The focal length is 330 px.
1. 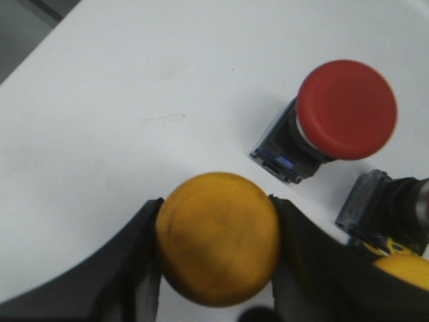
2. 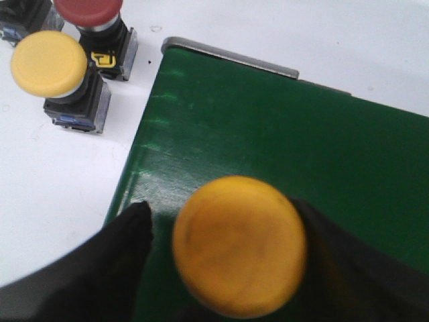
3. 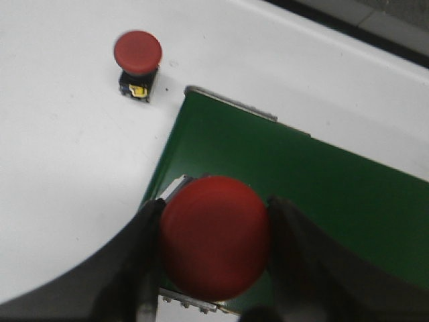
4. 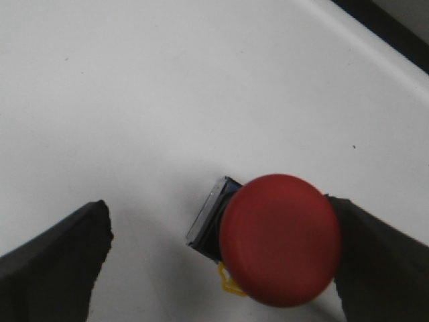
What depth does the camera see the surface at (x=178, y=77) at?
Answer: ~18 cm
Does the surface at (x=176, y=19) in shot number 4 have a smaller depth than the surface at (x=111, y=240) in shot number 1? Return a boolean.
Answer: false
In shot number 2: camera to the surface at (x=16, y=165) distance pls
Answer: ~23 cm
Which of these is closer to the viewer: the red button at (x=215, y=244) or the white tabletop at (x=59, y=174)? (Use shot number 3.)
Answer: the red button
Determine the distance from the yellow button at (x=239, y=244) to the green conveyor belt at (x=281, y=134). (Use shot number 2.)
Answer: ~10 cm
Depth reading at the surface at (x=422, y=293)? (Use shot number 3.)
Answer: ~6 cm
